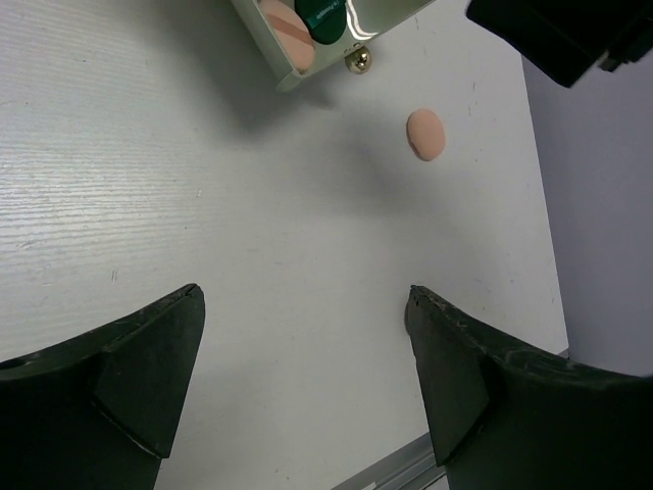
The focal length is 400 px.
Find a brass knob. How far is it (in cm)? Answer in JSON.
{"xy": [359, 61], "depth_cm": 33.1}
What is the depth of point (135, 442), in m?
0.095
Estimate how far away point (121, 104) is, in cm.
27.0
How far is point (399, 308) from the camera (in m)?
0.413
